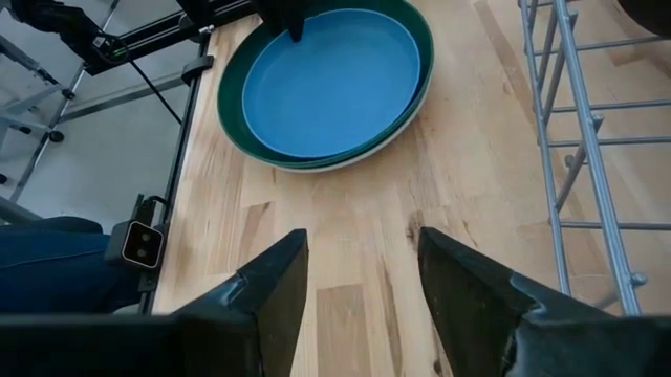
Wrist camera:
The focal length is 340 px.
Relative to the fingertips, is the rack near <588, 146> or the blue plate near <329, 88> nearer? Answer: rack
Are my fingertips within 70 centimetres of the dark green plate near <247, 141>? Answer: yes
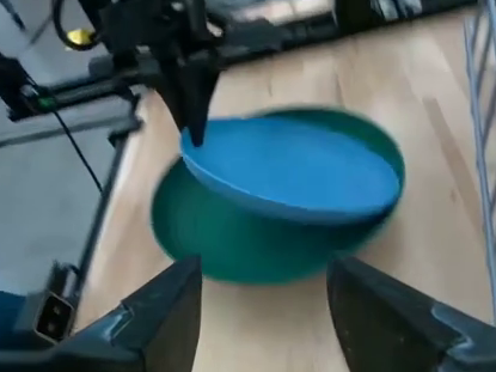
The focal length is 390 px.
Are my fingertips within 20 centimetres of the dark green plate near <258, 250>? Answer: no
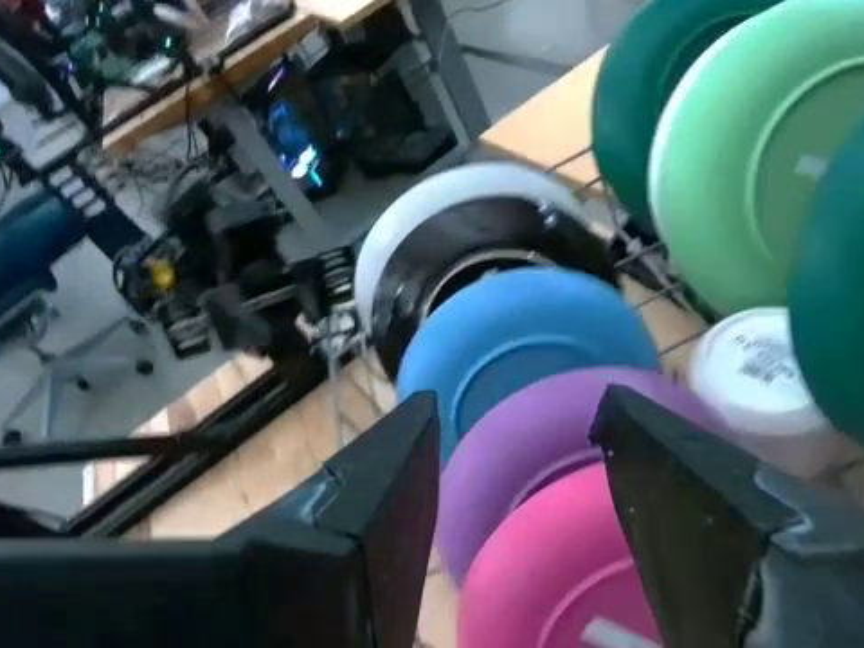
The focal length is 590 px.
Are my fingertips within 41 centimetres of the blue plate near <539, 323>? Answer: yes
